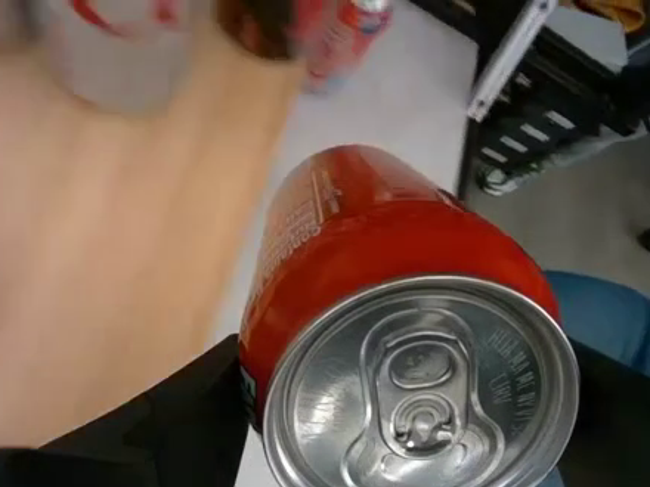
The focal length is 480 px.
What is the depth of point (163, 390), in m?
0.077
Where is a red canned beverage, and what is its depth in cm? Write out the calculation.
Pixel: (411, 378)
Endpoints: (241, 337), (565, 337)
Span in pixels = 565 - 241 = 324 px
True span ≈ 5.5 cm
Depth = focal length · true span / span in pixels = 480 · 5.5 / 324 = 8.1 cm
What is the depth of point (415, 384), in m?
0.080
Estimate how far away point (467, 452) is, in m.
0.084
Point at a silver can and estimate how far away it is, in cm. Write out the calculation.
Pixel: (420, 406)
Endpoints: (266, 403), (576, 403)
Span in pixels = 576 - 266 = 310 px
True span ≈ 5.2 cm
Depth = focal length · true span / span in pixels = 480 · 5.2 / 310 = 8.1 cm
